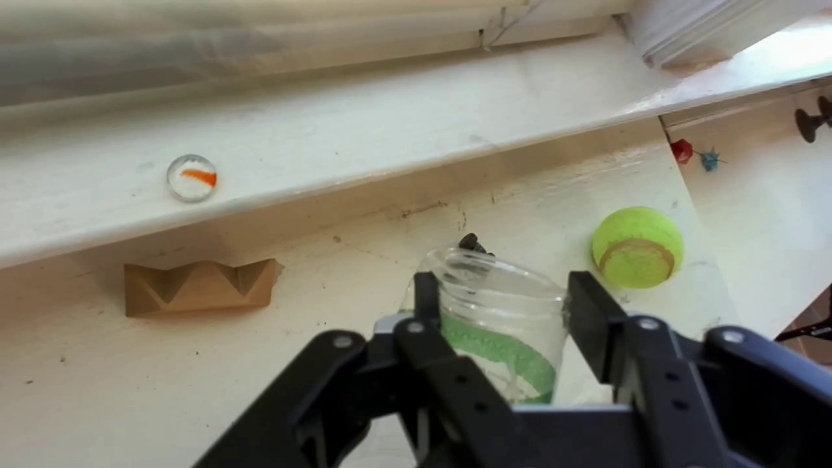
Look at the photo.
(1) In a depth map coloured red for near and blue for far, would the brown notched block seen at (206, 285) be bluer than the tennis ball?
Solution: no
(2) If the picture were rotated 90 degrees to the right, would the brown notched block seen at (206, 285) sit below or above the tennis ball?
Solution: above
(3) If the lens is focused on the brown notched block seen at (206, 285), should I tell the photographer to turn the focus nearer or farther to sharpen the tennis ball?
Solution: farther
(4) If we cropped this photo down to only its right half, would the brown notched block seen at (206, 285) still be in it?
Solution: no
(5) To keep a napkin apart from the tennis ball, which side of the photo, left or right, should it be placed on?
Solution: left
